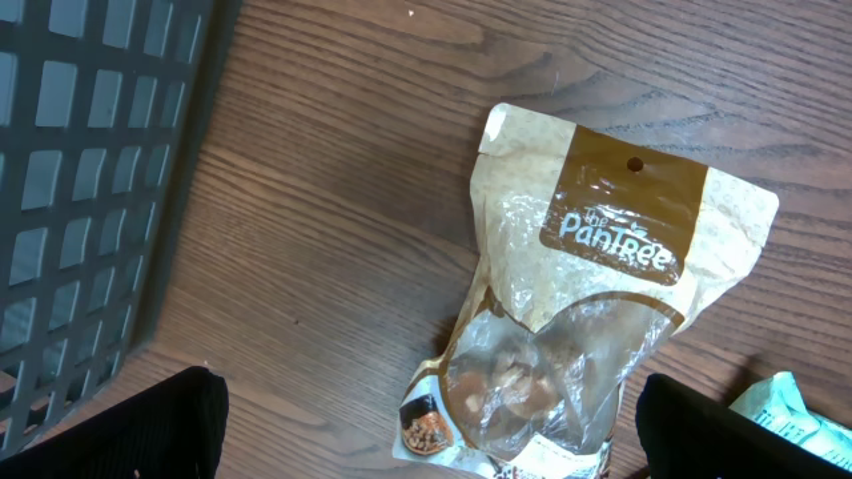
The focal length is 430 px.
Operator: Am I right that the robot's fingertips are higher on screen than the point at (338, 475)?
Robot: yes
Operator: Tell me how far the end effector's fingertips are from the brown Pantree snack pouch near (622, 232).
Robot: approximately 156mm
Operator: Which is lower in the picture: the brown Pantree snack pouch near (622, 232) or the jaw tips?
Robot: the jaw tips
